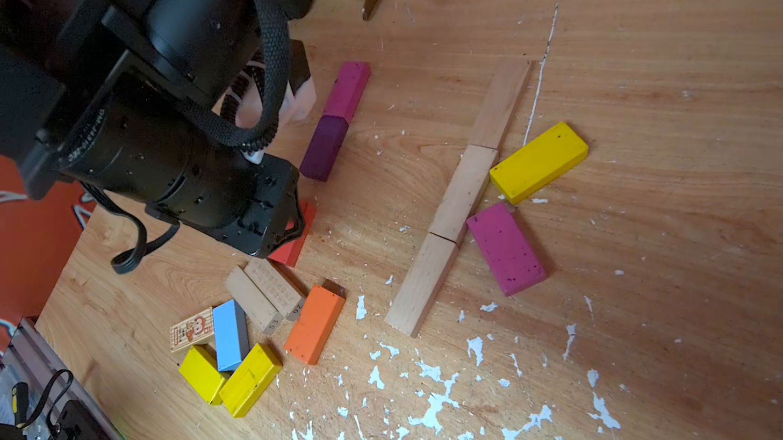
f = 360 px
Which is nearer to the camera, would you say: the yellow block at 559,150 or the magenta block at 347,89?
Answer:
the yellow block
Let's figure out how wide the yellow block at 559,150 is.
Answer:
3.2cm
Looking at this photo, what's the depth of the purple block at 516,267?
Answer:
25.3cm
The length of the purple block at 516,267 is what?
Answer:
6.1cm
